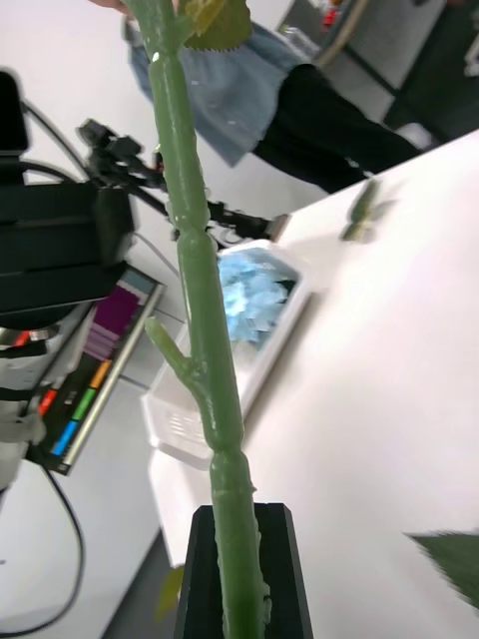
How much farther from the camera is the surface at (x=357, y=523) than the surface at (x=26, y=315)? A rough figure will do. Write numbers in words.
Ten centimetres.
